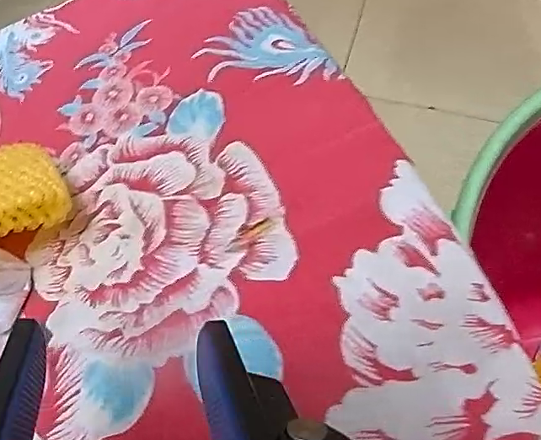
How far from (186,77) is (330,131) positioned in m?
0.087

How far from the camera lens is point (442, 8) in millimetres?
1156

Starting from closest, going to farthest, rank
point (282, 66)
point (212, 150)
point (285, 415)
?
point (285, 415) < point (212, 150) < point (282, 66)

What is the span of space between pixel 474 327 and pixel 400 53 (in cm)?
102.4

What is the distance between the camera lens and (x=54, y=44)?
1.015ft

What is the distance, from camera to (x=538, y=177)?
280 mm

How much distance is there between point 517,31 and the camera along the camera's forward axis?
1.081 meters

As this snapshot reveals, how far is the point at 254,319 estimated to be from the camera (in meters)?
0.182

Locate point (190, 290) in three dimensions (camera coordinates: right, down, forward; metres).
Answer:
(-0.030, 0.026, 0.192)

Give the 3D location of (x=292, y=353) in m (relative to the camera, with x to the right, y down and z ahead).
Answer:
(0.009, 0.045, 0.173)

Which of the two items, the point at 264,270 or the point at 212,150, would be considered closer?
the point at 264,270

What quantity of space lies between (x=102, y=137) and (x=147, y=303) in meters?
0.100

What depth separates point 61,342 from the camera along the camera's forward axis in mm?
183

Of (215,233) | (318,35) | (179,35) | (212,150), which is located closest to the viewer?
(215,233)

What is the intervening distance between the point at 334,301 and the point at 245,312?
32 millimetres

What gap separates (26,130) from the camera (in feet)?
0.854

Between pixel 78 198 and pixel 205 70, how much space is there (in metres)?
0.098

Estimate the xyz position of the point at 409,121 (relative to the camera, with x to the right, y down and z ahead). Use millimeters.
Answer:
(280, -185, 981)

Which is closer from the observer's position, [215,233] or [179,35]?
[215,233]

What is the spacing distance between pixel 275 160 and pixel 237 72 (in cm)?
6.7

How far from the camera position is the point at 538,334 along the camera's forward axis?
1.287 feet

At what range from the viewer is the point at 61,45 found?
1.002ft

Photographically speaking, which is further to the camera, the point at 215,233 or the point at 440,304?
the point at 215,233
